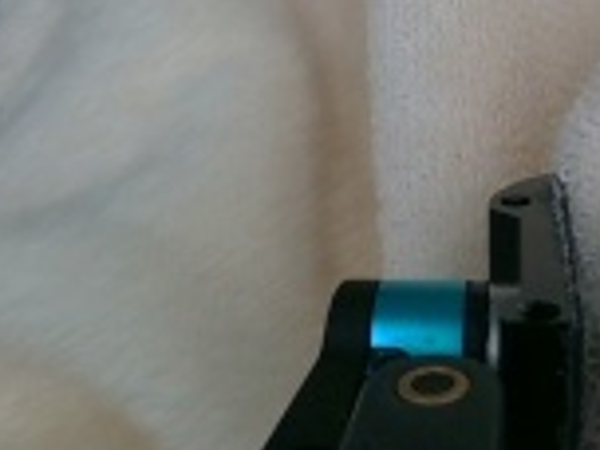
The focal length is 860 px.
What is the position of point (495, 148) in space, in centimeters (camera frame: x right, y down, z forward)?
(3.5, -1.4, 15.0)

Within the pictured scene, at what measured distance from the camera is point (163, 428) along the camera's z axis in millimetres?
137

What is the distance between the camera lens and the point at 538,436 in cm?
7.8

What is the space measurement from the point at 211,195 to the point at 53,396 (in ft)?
0.146

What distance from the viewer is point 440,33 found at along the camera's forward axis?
0.514 ft

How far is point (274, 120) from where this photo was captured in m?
0.172

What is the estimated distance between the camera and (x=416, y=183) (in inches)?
5.89

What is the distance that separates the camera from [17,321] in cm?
14.5

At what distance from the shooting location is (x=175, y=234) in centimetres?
16.2

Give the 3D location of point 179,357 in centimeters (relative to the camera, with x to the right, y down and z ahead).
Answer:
(-1.8, 2.1, 14.7)

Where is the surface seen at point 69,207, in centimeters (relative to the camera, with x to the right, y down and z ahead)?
(-4.0, -0.3, 16.8)

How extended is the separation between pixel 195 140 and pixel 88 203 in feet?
0.072

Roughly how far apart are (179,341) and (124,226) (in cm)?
2.6

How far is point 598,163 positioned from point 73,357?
0.287 ft

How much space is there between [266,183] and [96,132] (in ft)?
0.113

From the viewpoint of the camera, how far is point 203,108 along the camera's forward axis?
6.85 inches

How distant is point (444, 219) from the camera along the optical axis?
0.146m
